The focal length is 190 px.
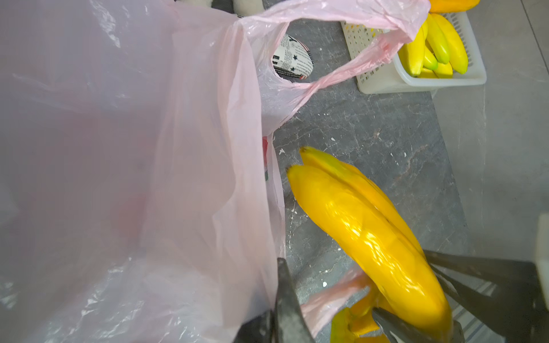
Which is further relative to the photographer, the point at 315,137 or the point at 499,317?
the point at 315,137

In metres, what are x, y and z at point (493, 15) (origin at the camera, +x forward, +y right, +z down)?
(0.467, 0.537, -0.341)

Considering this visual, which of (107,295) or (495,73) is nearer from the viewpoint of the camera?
(107,295)

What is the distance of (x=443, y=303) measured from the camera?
12.7 centimetres

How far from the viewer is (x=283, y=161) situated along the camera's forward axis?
12.02 inches

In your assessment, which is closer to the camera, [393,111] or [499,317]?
[499,317]

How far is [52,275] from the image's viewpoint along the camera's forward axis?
0.170m

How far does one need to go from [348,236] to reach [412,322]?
73 mm

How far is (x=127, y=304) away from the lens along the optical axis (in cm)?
18.4

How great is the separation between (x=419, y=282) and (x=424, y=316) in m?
0.024

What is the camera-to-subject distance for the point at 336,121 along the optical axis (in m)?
0.369

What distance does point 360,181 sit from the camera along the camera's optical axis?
0.496 ft

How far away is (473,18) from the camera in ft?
1.629

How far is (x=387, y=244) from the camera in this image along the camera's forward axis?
0.405ft

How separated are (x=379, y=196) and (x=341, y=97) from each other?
0.282m

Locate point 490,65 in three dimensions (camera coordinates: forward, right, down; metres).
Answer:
(0.478, 0.543, -0.231)

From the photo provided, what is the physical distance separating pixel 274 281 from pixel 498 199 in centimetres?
70.4

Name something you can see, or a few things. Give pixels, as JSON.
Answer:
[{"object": "plastic bag", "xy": [118, 148]}]
